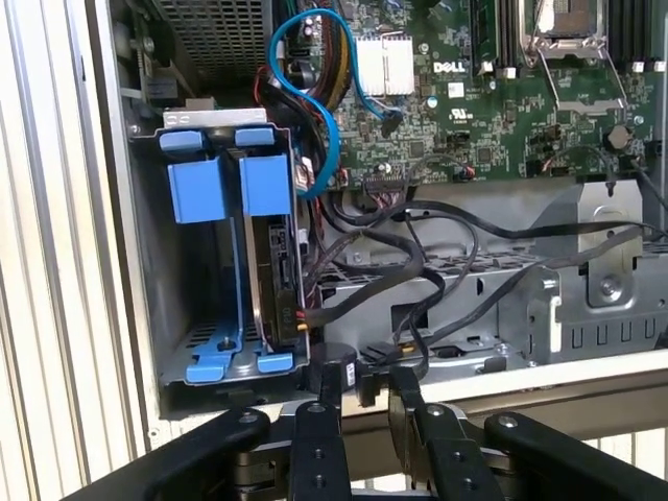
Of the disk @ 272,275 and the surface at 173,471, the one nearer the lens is the surface at 173,471.
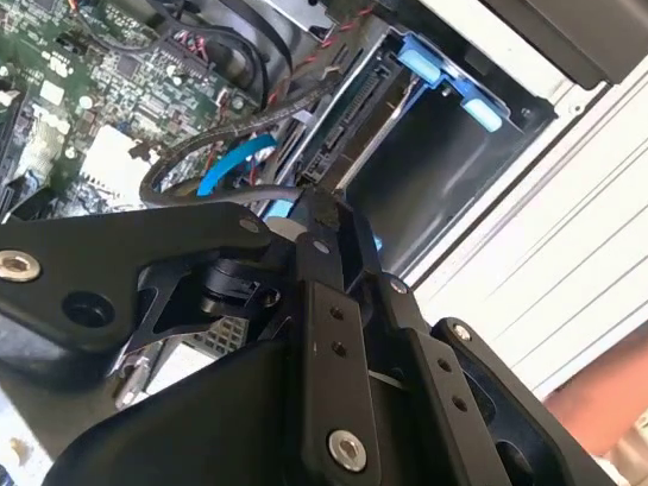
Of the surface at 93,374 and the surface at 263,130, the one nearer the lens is the surface at 93,374.
